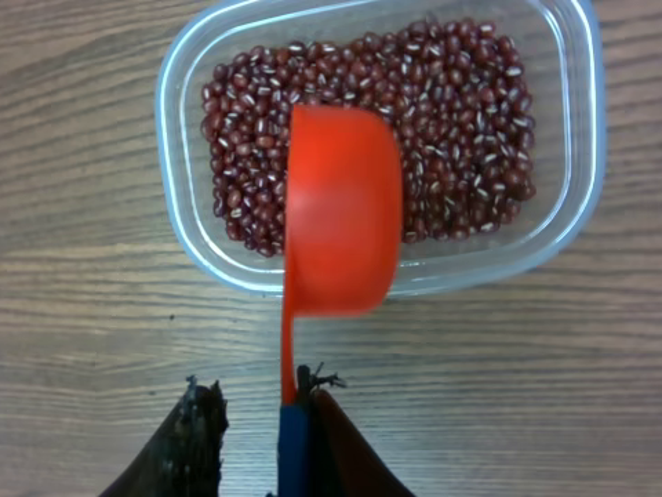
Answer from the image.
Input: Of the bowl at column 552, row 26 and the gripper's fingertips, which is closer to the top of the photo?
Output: the bowl at column 552, row 26
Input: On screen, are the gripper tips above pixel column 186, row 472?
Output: yes
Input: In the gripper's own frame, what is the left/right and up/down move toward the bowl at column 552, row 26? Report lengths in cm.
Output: 9.8 cm to the right, then 7.7 cm up
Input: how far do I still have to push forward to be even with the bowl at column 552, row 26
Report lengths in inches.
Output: 4.0 in
